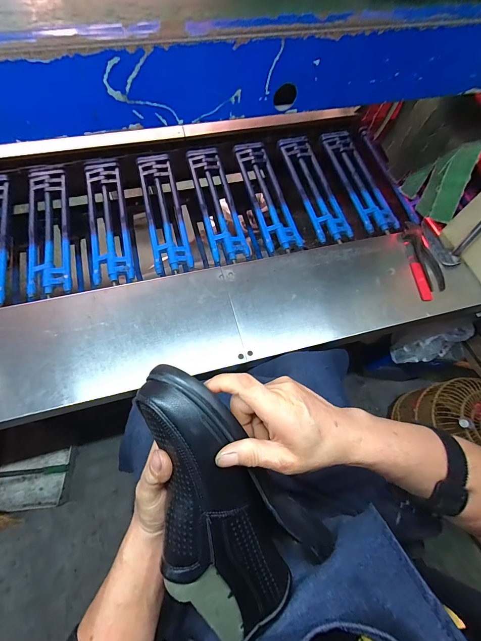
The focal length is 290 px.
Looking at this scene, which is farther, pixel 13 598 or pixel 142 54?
pixel 13 598

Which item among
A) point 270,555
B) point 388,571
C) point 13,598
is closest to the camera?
point 388,571

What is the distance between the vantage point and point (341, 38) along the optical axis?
0.966 feet

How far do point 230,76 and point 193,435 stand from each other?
14.07 inches

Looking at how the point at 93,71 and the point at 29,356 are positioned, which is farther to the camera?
the point at 29,356

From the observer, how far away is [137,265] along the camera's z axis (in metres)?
0.934

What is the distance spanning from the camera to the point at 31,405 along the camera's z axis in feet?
1.718

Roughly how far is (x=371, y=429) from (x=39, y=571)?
1.344 meters

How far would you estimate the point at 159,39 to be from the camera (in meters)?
0.262

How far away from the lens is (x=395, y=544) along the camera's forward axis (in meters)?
0.259

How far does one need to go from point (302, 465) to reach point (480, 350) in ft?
3.999

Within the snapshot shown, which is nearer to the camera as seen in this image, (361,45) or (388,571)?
(388,571)

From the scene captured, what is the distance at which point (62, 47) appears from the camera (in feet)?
0.817

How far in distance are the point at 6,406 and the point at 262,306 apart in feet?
1.706

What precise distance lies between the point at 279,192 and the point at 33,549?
146.2 cm

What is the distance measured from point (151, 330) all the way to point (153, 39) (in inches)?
17.30

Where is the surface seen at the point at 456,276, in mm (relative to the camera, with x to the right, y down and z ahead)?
(534, -109, 713)

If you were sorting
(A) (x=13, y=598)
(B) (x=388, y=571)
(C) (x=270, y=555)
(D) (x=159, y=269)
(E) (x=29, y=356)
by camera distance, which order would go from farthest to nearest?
1. (A) (x=13, y=598)
2. (D) (x=159, y=269)
3. (E) (x=29, y=356)
4. (C) (x=270, y=555)
5. (B) (x=388, y=571)

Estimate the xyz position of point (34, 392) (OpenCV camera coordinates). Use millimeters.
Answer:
(-382, 134, 534)

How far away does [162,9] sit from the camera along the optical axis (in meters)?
0.297

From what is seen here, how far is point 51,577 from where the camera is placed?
3.306 feet

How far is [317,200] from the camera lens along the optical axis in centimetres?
82.5

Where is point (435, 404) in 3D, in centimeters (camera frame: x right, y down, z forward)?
(69.1, 29.6, 102.1)
